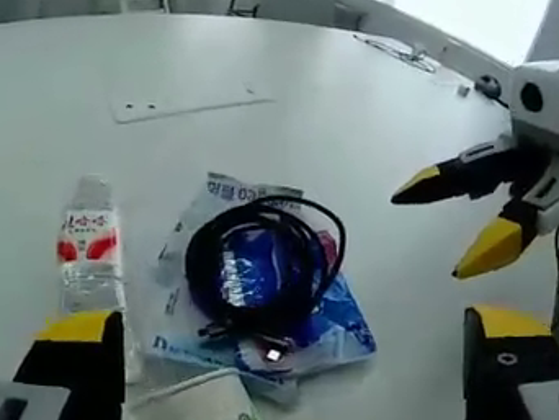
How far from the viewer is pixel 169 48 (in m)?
0.666

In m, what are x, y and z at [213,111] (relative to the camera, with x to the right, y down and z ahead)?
(-0.102, -0.147, 0.500)

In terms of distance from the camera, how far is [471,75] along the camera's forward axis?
80.77 inches

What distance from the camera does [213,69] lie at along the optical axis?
0.636 metres

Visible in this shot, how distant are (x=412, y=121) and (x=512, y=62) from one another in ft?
6.206

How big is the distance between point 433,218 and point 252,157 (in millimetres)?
260

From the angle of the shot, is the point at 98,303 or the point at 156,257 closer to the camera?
the point at 98,303

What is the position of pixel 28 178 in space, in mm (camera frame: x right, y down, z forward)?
(-262, -22, 288)

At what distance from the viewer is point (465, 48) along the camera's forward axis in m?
2.010

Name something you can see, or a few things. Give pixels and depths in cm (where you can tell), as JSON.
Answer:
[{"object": "small water bottle", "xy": [90, 252]}, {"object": "blue tissue pack", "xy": [327, 322], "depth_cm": 22.9}, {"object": "white power strip", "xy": [178, 103], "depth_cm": 48.8}, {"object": "coiled black cable", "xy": [262, 249]}]

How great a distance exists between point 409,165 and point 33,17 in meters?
1.069

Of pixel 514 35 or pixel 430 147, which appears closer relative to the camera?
pixel 430 147

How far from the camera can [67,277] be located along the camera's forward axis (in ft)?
0.598

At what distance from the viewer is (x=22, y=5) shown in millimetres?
649

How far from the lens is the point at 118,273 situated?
205mm

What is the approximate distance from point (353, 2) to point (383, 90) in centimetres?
216.8

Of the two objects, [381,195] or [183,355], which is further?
[381,195]

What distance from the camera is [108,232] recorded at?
0.711ft
